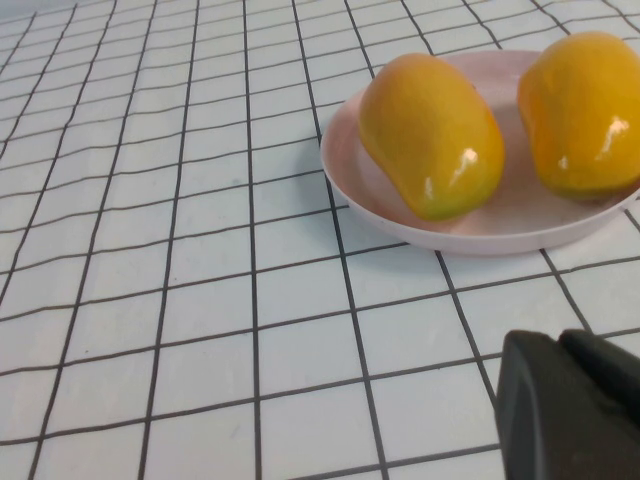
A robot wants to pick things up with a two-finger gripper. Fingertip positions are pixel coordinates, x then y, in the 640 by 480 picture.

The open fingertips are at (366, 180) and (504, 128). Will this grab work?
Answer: Yes

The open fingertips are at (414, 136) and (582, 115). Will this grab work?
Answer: No

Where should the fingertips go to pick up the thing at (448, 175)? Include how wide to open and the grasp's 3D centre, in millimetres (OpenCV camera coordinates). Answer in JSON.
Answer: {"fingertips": [[345, 157], [510, 138]], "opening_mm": 88, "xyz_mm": [60, -55, 330]}

